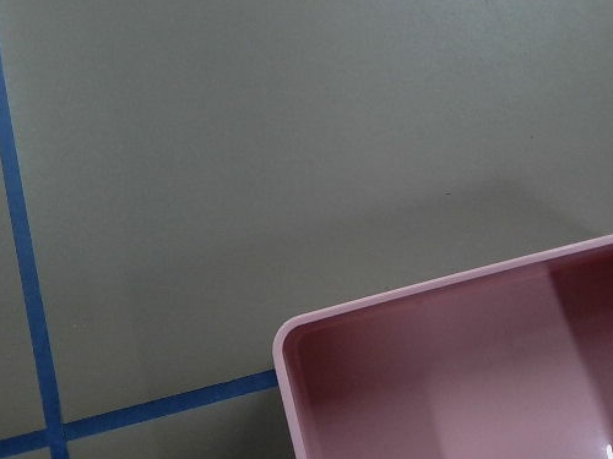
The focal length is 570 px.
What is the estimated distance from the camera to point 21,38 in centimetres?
36.6

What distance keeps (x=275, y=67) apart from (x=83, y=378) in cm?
22.5

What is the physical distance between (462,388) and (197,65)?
0.26 meters

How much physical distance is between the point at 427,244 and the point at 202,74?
18.0cm

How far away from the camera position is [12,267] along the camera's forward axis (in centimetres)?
34.5

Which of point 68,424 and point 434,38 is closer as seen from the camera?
point 68,424

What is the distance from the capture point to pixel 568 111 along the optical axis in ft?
1.22

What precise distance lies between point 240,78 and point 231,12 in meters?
0.05

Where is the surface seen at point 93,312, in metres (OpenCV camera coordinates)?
(-0.127, 0.050, 0.343)

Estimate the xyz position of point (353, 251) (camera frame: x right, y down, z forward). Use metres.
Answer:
(0.029, 0.014, 0.353)

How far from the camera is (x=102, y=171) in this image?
1.165ft

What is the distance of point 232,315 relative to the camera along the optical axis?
0.34 meters

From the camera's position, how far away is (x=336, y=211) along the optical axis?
0.36 meters

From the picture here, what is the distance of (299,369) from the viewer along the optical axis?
1.112 ft

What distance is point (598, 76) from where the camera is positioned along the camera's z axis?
376 millimetres

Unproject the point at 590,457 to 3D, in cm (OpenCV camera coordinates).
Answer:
(16.6, 13.3, 33.7)

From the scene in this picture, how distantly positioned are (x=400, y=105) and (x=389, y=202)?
2.55 inches

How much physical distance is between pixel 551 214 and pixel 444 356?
4.47 inches

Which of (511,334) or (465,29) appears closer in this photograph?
(511,334)

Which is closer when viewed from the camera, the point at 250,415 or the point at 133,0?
the point at 250,415

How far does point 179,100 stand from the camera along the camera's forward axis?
36.3cm
